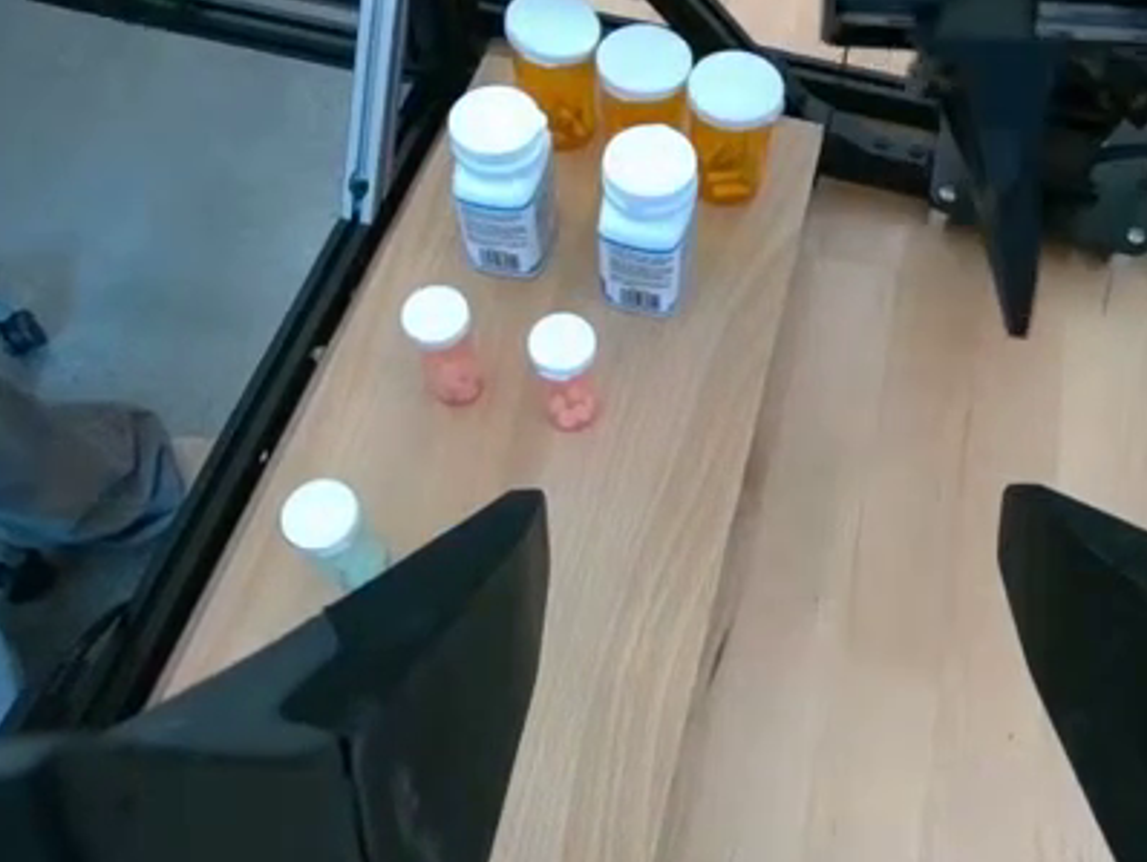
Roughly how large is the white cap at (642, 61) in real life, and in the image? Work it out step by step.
Physical span ≈ 4.4 cm
Opposite edges: (597, 61), (690, 61)
Span in the image = 690 − 597 = 93 px
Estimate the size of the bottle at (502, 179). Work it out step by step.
Physical span ≈ 9.0 cm
Opposite edges: (496, 86), (509, 276)
Span in the image = √((509 − 496)² + (276 − 86)²) = 190 px
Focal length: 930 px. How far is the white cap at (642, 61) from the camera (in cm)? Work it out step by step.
Distance = focal length × physical span ÷ span in the image = 930 × 4.4 ÷ 93 = 44.0 cm
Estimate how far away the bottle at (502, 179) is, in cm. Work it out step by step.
Distance = focal length × physical span ÷ span in the image = 930 × 9.0 ÷ 190 = 44.1 cm
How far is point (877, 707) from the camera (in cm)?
40.8
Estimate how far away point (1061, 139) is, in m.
0.50
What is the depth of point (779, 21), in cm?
61.1
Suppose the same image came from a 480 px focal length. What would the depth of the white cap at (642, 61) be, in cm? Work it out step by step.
Distance = focal length × physical span ÷ span in the image = 480 × 4.4 ÷ 93 = 22.7 cm
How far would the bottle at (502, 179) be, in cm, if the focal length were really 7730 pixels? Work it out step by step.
Distance = focal length × physical span ÷ span in the image = 7730 × 9.0 ÷ 190 = 366.2 cm
